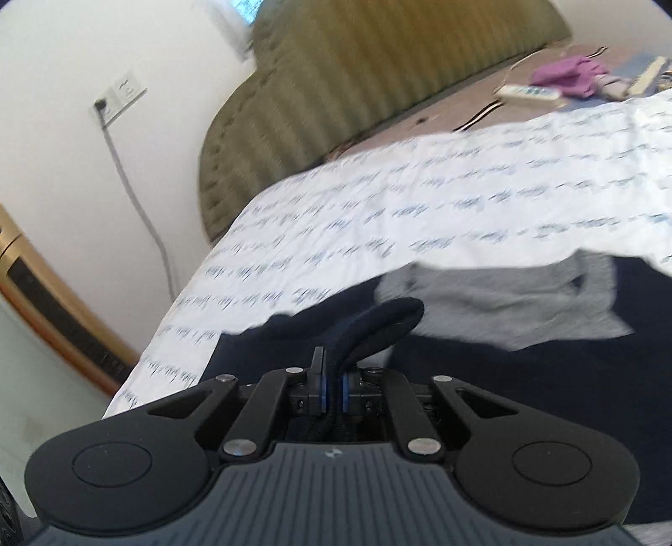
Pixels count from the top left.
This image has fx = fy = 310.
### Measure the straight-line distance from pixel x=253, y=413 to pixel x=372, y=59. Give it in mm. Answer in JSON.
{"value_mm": 1010}

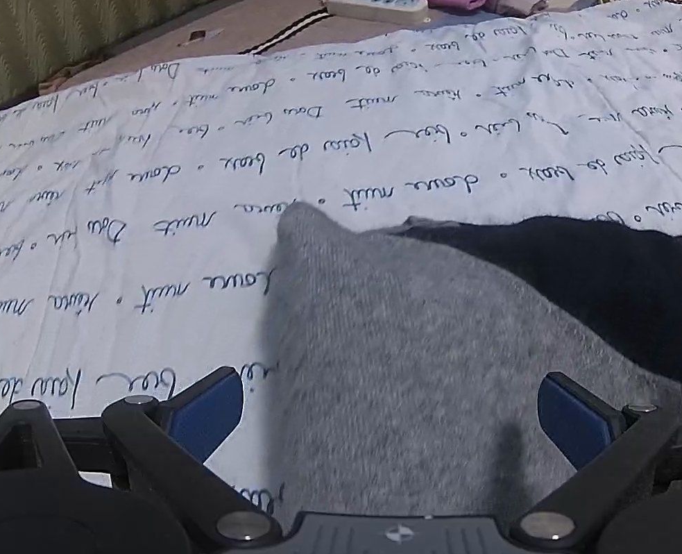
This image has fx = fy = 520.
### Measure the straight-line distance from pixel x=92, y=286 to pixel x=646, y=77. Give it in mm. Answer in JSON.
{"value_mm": 532}

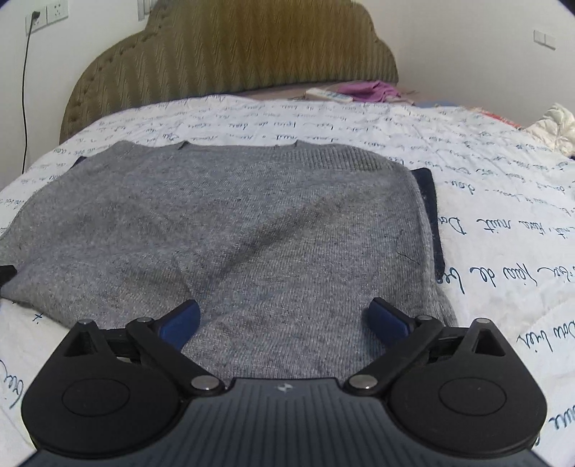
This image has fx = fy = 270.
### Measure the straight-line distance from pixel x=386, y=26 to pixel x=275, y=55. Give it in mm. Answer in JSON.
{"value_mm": 1102}

